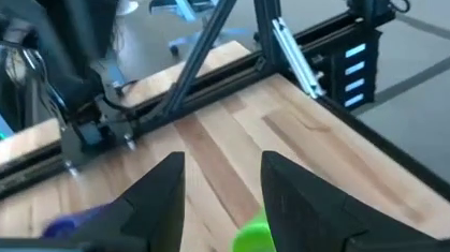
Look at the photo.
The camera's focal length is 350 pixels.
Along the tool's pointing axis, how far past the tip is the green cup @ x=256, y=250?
Close to 0.216 metres.

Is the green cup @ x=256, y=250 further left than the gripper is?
no

